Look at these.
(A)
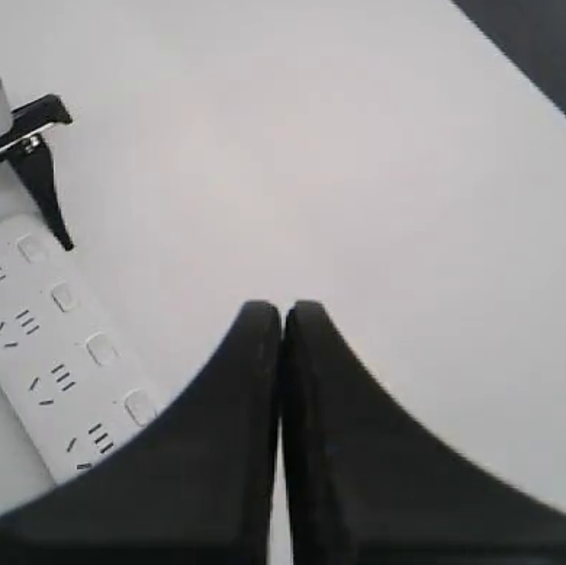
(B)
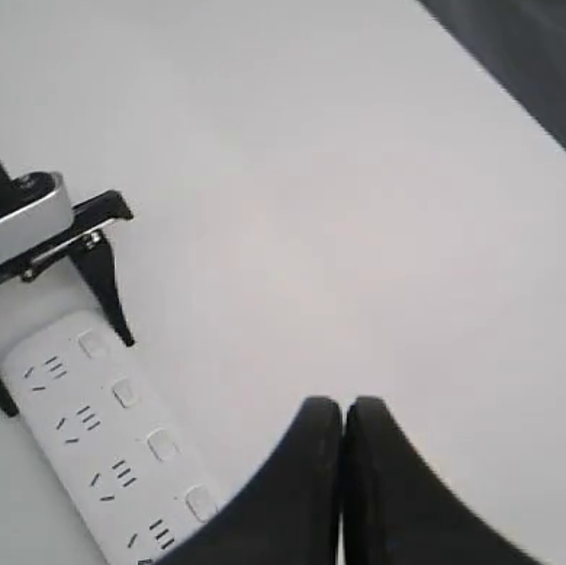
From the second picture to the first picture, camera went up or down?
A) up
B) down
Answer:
B) down
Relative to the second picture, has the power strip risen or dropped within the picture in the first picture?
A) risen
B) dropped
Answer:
A) risen
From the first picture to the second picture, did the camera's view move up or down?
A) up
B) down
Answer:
A) up
